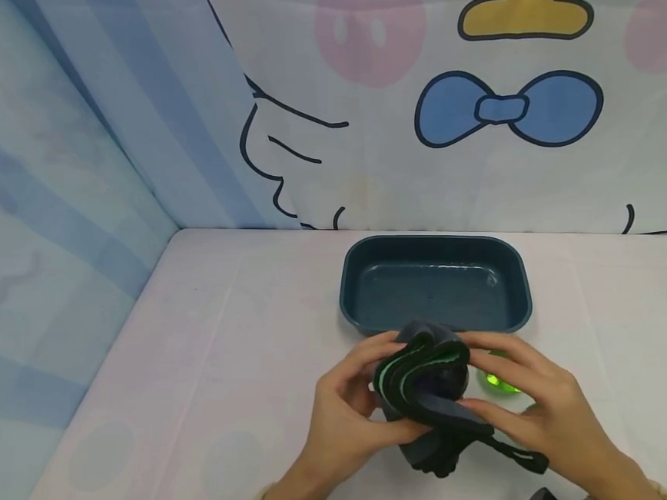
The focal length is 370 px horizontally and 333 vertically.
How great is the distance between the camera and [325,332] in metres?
0.531

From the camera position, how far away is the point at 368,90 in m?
0.425

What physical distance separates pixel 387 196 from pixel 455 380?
350mm

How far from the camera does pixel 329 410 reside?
0.307m

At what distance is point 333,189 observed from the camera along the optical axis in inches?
22.56

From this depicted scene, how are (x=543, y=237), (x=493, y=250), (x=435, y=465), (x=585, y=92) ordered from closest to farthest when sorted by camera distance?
1. (x=435, y=465)
2. (x=585, y=92)
3. (x=493, y=250)
4. (x=543, y=237)

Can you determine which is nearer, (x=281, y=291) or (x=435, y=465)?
(x=435, y=465)

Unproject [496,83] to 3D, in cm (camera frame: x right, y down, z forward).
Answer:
(18.9, -21.5, 41.6)

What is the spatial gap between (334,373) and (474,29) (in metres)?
0.405

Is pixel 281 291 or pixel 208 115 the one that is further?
pixel 281 291

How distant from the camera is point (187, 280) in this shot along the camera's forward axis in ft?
2.061

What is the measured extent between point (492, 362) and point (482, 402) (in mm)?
42

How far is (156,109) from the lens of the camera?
1.561 ft

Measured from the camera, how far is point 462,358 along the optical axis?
262mm

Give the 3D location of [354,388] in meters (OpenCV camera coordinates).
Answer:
(0.019, 0.139, 0.338)

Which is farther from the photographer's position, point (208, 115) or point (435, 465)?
point (208, 115)

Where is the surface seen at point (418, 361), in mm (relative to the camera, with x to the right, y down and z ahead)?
(61, 90, 264)

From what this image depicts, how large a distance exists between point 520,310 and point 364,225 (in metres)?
0.288

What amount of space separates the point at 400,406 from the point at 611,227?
52.0 cm

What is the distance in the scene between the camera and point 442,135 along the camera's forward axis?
1.544 feet

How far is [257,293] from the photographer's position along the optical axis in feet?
1.949

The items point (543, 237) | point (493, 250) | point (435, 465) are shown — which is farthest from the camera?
point (543, 237)

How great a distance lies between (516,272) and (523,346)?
0.225 m
